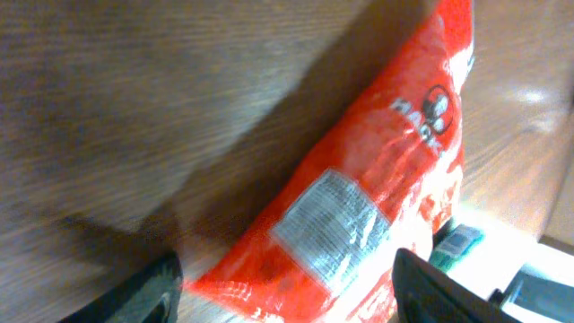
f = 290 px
tool tip to the snack bag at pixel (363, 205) - 3cm
